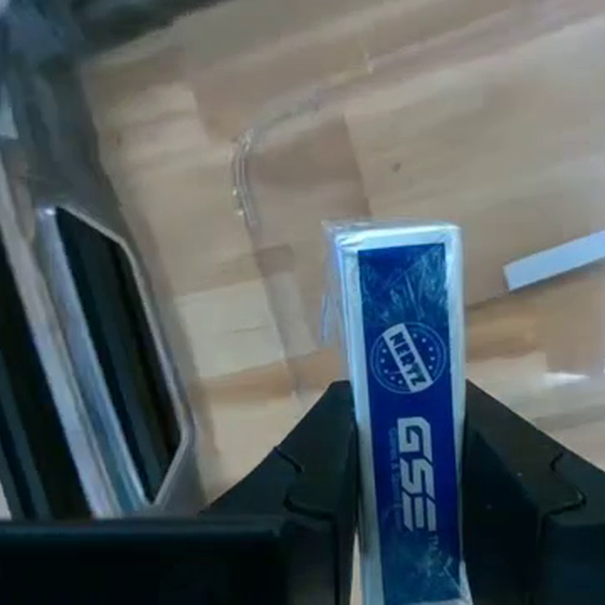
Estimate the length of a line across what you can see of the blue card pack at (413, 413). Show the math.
True size: about 1.7 cm
Edge pixels: (355, 415), (464, 412)
Apparent size = sqrt((464 - 355)^2 + (415 - 412)^2) = 109 px
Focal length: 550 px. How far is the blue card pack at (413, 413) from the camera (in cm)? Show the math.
Depth = focal length * true size / apparent size = 550 * 1.7 / 109 = 8.6 cm
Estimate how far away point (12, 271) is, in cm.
22.0
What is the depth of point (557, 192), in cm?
19.2
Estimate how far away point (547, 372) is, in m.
0.20
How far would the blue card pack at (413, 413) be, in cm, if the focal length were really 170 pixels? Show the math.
Depth = focal length * true size / apparent size = 170 * 1.7 / 109 = 2.7 cm
